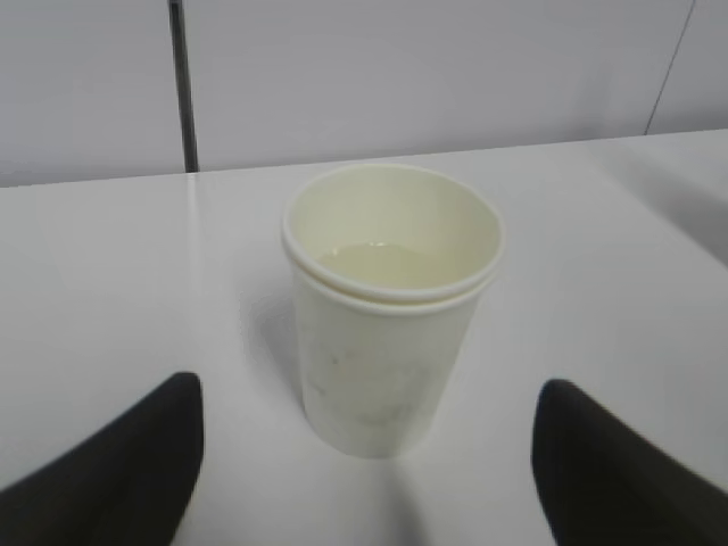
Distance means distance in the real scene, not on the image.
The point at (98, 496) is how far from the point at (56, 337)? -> 18.8 centimeters
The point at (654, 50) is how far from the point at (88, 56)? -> 41.5 centimeters
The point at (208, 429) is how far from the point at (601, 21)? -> 39.6 centimeters
